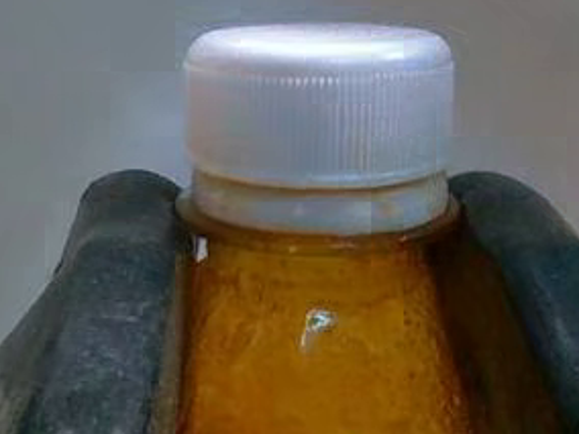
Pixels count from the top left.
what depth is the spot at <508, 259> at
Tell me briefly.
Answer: I'd estimate 7.4 centimeters.
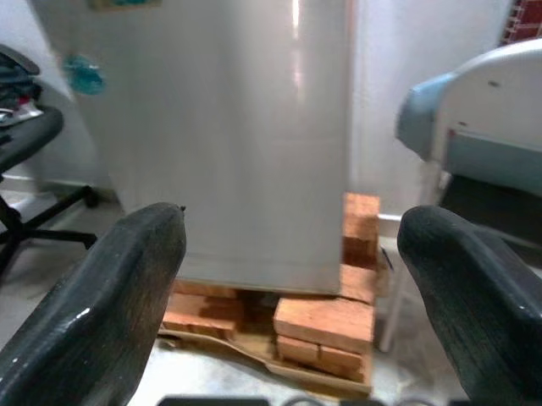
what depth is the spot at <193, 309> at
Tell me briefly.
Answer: I'd estimate 95.4 centimeters.
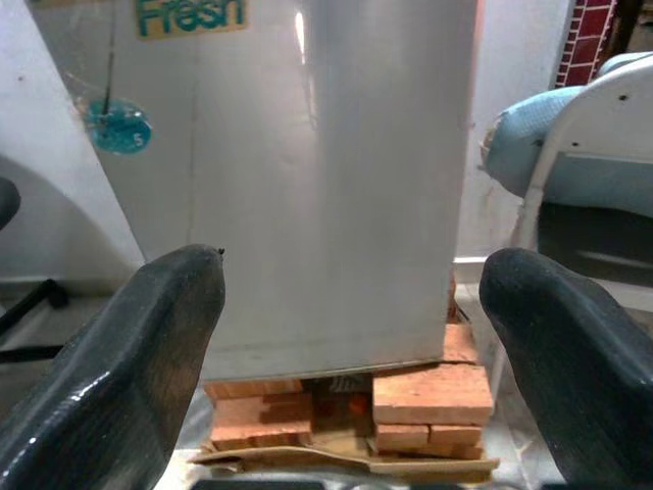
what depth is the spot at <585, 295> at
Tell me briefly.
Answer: I'd estimate 7.2 centimeters.
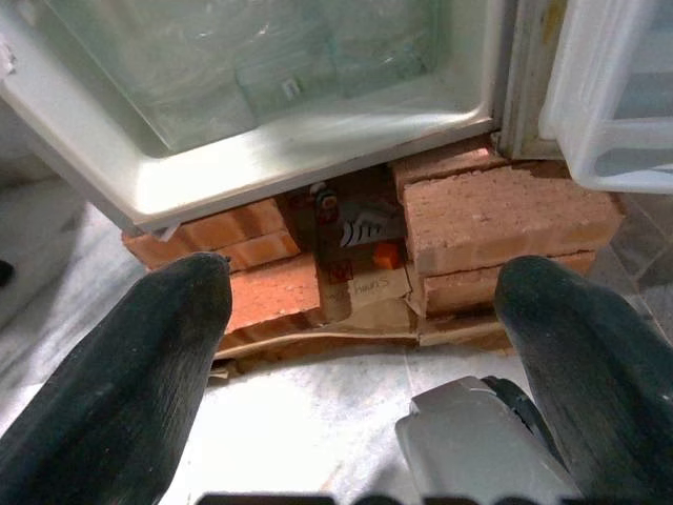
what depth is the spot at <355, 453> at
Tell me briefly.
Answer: I'd estimate 54.0 centimeters.
